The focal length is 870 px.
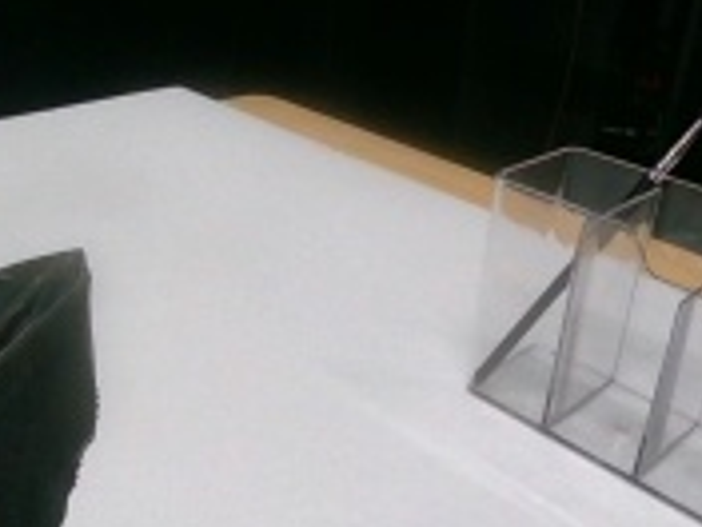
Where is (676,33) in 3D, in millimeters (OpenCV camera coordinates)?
(622, -440, 1665)

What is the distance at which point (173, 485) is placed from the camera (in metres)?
0.316

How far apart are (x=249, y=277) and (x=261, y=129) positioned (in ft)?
0.809

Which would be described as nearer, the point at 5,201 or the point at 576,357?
the point at 576,357

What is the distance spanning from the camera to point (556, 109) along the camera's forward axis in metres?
1.494

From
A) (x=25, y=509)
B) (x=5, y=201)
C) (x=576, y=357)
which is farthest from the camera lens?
(x=5, y=201)

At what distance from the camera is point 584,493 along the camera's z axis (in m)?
0.326

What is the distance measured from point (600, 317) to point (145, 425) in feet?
0.596

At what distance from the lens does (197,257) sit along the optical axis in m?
0.480

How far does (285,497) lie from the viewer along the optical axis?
314mm

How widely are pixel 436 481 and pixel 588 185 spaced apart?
0.135 meters

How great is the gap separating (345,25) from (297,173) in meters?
0.814

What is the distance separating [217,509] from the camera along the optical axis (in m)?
0.306

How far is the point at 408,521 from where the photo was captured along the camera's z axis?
1.005ft

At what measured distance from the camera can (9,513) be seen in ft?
0.247

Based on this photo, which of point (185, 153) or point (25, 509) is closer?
point (25, 509)

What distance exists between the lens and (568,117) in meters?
1.546

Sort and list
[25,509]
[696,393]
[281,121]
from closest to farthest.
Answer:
1. [25,509]
2. [696,393]
3. [281,121]

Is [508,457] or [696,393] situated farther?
[508,457]

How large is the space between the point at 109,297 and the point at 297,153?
241 mm

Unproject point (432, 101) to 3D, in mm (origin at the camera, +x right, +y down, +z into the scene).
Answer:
(140, -279, 1500)

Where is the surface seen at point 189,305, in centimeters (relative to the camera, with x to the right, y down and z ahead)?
(-8.1, 2.1, 43.4)

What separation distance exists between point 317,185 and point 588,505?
0.323 metres
